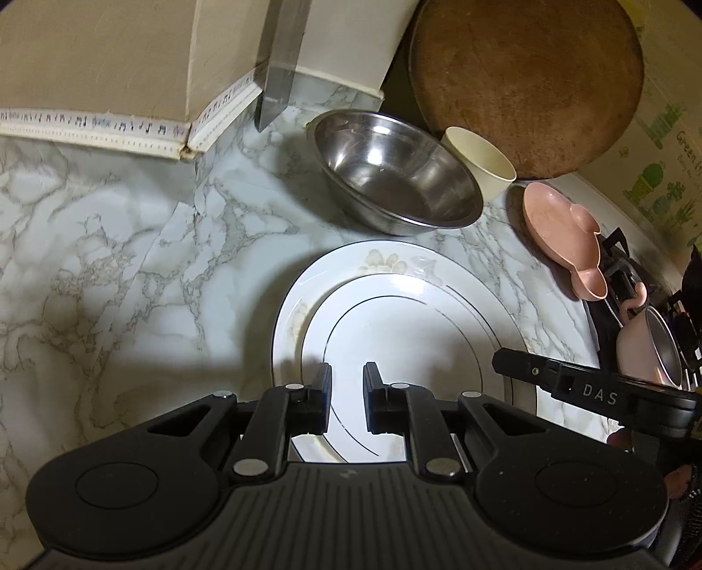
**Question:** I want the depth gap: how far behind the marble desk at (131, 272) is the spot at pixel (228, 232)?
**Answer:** approximately 4.9 centimetres

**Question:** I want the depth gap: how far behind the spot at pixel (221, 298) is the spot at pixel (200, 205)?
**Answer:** approximately 3.6 centimetres

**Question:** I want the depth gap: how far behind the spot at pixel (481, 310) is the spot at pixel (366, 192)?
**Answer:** approximately 8.4 centimetres

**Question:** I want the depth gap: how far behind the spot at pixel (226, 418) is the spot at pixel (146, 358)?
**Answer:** approximately 10.3 centimetres

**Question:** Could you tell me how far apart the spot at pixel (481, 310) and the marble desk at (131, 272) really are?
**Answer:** approximately 28.4 centimetres

